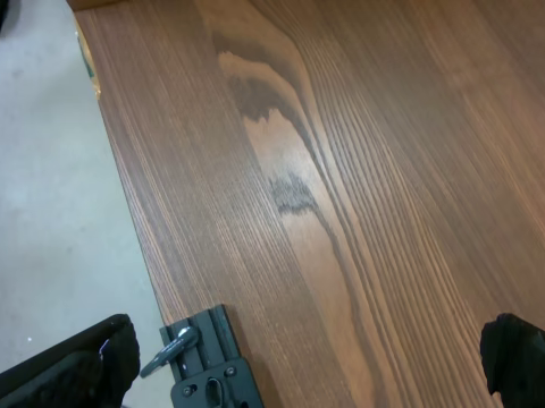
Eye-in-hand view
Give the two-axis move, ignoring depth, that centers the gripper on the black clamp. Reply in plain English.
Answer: 9.1 cm left and 20.3 cm down in the gripper's own frame.
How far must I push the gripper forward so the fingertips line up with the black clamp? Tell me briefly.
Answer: 15.4 cm in the pointing direction.
